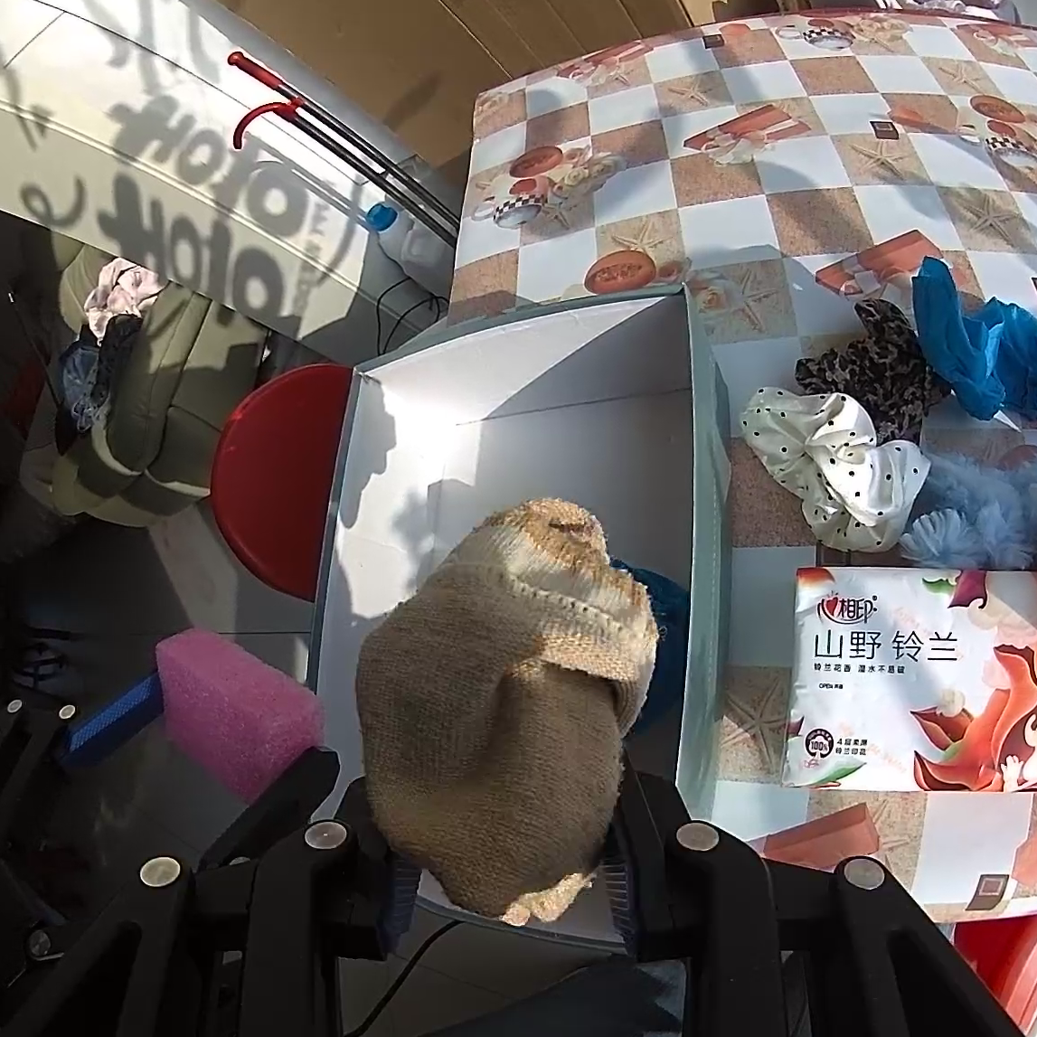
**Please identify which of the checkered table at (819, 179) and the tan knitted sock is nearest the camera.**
The tan knitted sock

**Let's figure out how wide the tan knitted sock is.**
4.5 centimetres

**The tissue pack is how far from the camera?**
16.8 centimetres

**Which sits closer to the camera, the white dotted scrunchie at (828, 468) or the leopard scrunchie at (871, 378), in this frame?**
The white dotted scrunchie

